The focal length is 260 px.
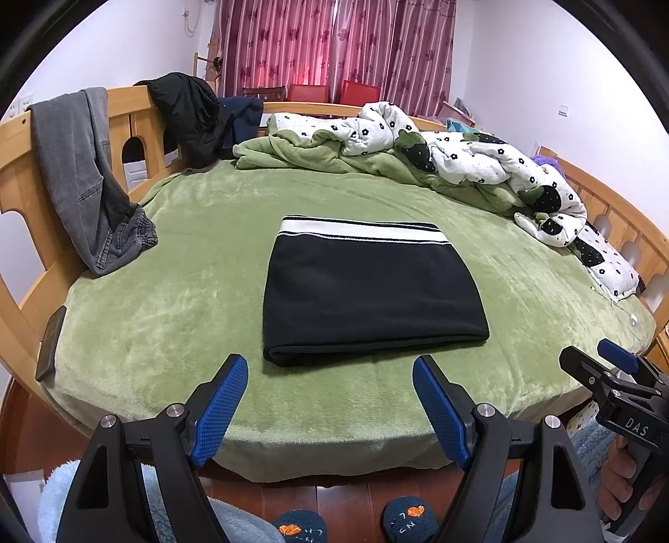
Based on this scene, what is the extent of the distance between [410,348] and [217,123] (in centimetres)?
104.8

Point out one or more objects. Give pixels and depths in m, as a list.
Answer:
- green bed (167, 301): 0.334 m
- rumpled flowered quilt (460, 163): 0.771 m
- dark jacket (188, 112): 0.659 m

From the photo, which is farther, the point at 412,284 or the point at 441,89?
the point at 441,89

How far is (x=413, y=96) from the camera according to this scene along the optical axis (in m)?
2.208

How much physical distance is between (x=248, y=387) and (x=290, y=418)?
0.193ft

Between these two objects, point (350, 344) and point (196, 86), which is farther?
point (196, 86)

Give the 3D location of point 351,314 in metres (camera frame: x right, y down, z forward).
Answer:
(0.022, 0.037, 0.311)

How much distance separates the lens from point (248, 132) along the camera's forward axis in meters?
0.983

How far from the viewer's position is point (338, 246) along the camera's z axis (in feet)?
1.360

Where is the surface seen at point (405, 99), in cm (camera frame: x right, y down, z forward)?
(79.9, -205.2, 221.9)

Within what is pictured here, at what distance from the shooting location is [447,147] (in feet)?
2.700

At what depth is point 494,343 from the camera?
13.65 inches

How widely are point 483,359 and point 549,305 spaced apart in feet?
1.029

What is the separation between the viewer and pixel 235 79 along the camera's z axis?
6.317 feet

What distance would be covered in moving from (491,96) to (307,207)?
106.16 inches

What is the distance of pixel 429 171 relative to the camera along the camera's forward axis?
2.878 feet

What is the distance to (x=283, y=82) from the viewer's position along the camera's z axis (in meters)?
2.016

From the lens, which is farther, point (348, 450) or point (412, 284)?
point (412, 284)
